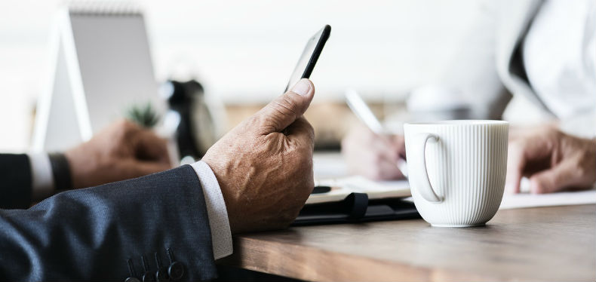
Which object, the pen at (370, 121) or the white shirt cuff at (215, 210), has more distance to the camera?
The pen is the more distant one.
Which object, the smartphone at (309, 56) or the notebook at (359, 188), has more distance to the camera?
The notebook is the more distant one.
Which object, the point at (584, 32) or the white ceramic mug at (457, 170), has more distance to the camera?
The point at (584, 32) is the more distant one.
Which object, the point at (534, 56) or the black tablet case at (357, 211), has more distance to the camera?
The point at (534, 56) is the more distant one.
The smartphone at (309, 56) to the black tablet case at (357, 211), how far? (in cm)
Looks like 15 cm.
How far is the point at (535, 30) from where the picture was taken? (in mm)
The point at (535, 30) sits about 1412 mm away.
